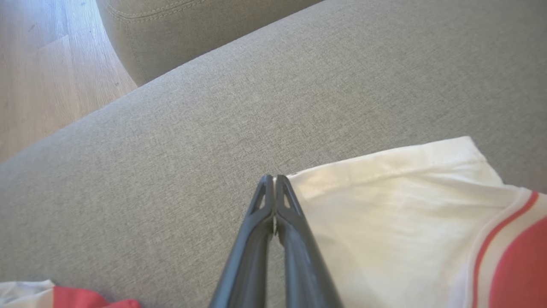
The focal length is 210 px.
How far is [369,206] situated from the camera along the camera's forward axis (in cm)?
11.9

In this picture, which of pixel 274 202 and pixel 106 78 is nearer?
pixel 274 202

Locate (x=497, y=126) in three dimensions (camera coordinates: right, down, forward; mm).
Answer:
(149, -24, 132)

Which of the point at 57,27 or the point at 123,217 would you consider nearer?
the point at 123,217

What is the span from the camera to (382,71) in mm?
153

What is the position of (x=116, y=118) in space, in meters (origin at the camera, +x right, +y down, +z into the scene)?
(-0.138, -0.040, 0.180)

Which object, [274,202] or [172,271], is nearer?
[274,202]

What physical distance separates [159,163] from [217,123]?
0.050 m

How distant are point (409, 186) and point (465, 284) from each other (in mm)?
55

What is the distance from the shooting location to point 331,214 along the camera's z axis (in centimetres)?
12.0

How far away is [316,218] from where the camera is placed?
120 mm

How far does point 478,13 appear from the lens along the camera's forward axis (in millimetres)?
165

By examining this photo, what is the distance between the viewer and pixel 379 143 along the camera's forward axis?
0.444 ft

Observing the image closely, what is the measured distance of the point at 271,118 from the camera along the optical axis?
15.0 cm

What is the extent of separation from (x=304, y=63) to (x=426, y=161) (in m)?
0.111

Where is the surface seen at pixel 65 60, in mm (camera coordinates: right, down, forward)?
(-730, -362, 691)

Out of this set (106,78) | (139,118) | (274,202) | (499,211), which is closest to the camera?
(274,202)

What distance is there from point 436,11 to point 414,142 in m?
0.131

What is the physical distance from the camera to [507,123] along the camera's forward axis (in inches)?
5.19

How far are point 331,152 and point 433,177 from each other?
0.059 m

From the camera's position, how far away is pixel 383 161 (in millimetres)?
124

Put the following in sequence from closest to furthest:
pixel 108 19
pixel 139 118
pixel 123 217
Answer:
pixel 123 217 < pixel 139 118 < pixel 108 19

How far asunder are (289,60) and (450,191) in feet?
0.465
